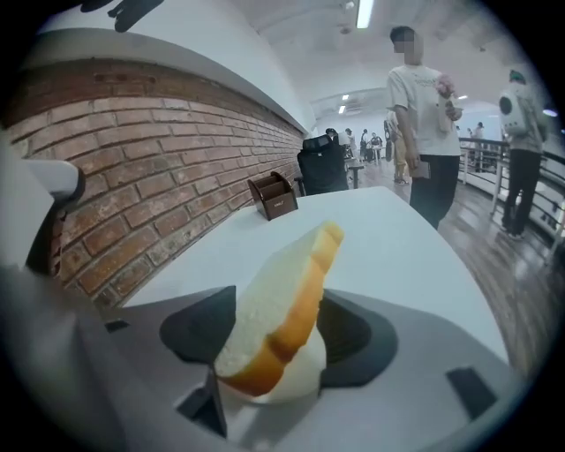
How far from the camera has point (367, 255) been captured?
0.17 m

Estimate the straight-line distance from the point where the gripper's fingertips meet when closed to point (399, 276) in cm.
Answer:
15.3

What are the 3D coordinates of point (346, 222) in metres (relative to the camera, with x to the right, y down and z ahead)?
(0.141, -0.009, 0.261)

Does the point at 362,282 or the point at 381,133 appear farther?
the point at 381,133

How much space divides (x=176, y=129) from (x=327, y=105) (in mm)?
4598

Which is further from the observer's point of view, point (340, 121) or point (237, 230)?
point (340, 121)

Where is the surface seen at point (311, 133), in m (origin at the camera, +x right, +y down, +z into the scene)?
(0.643, -1.840, 2.312)

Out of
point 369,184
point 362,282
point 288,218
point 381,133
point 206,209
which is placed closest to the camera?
point 362,282

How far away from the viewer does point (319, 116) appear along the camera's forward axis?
3393 mm

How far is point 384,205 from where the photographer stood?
269 millimetres

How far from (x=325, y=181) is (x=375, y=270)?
4.349 feet

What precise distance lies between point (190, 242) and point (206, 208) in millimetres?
132

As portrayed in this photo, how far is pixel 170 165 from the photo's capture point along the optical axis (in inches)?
12.67

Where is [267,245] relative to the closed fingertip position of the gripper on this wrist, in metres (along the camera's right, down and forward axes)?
(-0.015, -0.013, 0.162)

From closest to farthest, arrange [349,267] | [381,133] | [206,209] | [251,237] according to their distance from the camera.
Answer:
[349,267], [251,237], [206,209], [381,133]

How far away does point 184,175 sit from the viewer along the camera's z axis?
367 millimetres

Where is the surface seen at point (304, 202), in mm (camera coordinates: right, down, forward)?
(83, -78, 432)

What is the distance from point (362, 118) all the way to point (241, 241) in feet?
16.09

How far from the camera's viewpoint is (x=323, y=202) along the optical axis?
385 millimetres

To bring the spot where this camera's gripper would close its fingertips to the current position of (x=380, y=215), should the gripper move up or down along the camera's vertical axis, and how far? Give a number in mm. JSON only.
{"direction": "up", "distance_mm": 75}

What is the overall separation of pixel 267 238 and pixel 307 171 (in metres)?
1.25

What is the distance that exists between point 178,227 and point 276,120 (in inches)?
53.86

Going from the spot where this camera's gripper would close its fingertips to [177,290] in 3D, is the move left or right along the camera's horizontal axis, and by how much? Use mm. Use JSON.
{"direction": "left", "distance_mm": 190}

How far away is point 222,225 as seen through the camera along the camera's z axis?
1.529 ft

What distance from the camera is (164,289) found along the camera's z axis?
219 mm

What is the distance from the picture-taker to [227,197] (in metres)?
0.54
